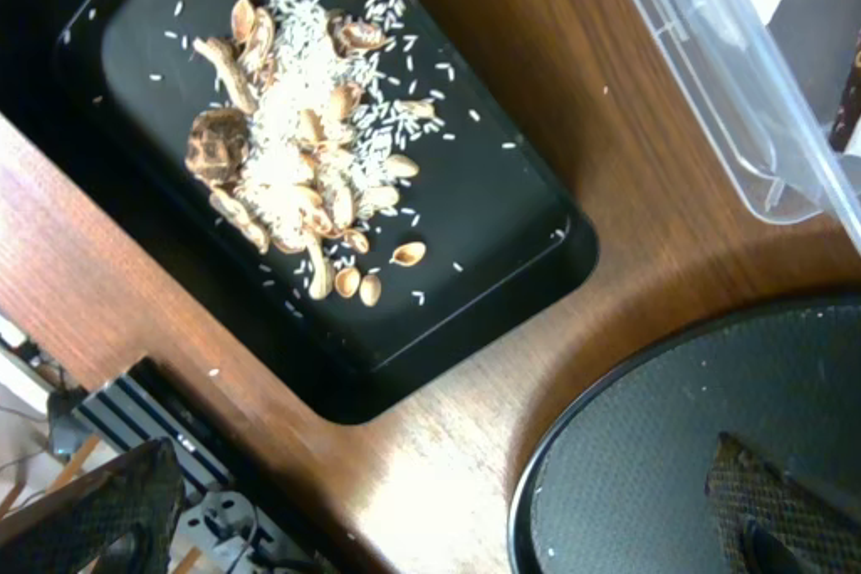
Prompt: Work out how far the gripper fingertips are from the tray @ (62, 64). No need to be exact.
Response: Roughly 0.31 meters.

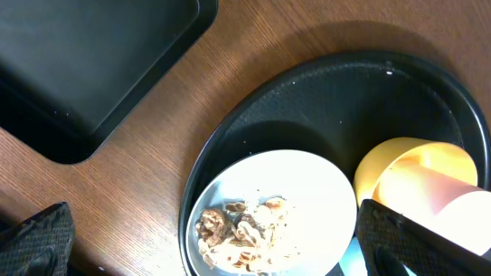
Prompt: Work out how far the gripper fingertips are from the tray @ (354, 99). No need to be exact.
Response: Roughly 0.26 meters.

